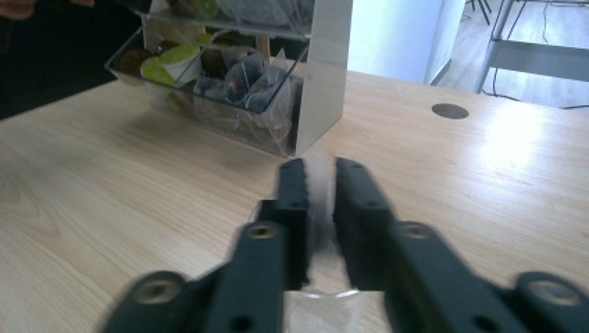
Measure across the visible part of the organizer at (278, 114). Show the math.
Real size ≈ 29.1 cm
Edges: (118, 77), (345, 77)
Size in pixels = 345 − 118 = 227 px
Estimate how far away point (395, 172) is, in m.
0.324
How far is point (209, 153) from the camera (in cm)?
36.0
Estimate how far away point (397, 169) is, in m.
0.328
